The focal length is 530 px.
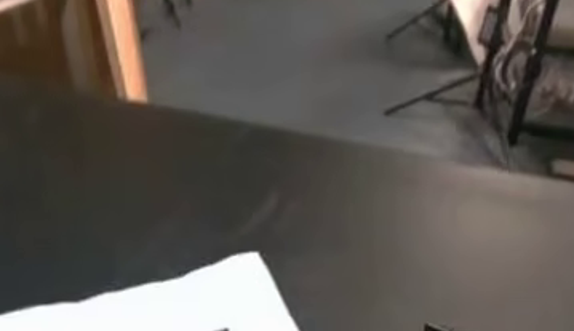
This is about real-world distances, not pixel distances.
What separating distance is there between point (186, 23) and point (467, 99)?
69.69 inches

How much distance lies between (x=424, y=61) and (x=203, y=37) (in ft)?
4.081

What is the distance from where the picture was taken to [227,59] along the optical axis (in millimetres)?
2825

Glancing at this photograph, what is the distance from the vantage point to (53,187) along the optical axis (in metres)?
0.345

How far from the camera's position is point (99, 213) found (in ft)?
1.060

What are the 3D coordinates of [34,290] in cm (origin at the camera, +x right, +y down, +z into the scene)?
(-13.0, 6.4, 26.9)

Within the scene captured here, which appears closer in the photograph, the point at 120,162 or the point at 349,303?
the point at 349,303

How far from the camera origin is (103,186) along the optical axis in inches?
13.71

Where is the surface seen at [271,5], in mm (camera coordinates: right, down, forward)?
(-105, -1064, 3653)

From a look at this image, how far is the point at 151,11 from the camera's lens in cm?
344.7

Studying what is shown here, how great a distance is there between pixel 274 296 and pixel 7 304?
133 millimetres

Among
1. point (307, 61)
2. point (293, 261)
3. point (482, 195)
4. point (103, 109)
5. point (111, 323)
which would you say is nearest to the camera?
point (111, 323)

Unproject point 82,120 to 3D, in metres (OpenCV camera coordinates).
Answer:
(-0.161, -0.034, 0.423)

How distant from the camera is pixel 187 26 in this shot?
324.7 centimetres

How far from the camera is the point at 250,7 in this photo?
3.603 m

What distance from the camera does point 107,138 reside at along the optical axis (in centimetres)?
40.2

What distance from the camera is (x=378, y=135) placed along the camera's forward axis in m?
2.140

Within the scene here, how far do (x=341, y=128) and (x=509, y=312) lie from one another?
1.951 metres

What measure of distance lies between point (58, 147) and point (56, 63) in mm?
847

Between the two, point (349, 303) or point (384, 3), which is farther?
point (384, 3)

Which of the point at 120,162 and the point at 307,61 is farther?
the point at 307,61

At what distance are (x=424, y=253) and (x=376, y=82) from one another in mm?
2386

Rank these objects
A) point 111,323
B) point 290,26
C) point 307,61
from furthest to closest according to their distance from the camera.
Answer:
1. point 290,26
2. point 307,61
3. point 111,323
